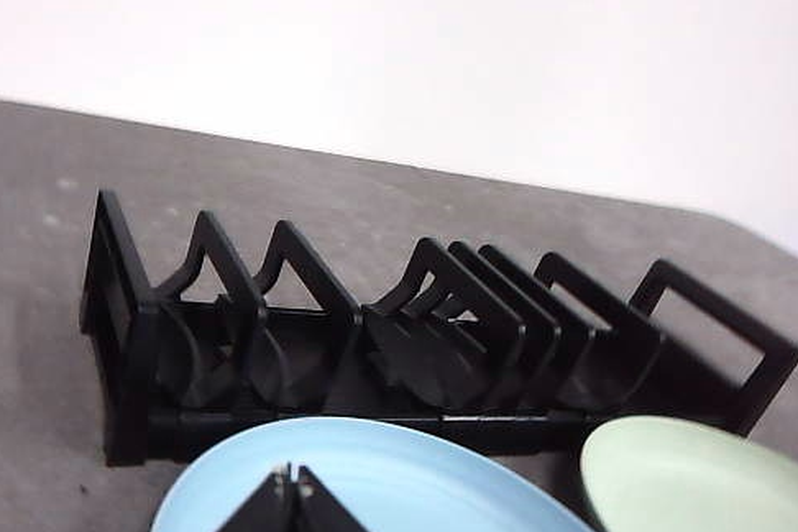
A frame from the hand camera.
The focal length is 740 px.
> TCP to the blue plate at x=442, y=522, side/vertical/depth components? (in inches) Roughly is fine.
right 3 in, down 5 in, forward 7 in
> Does reaching the rack at x=411, y=350 mean moving the hand left or right?
right
> Find the distance between the rack at x=411, y=350 and the camera. (in inches) Roughly is fine.
17 in
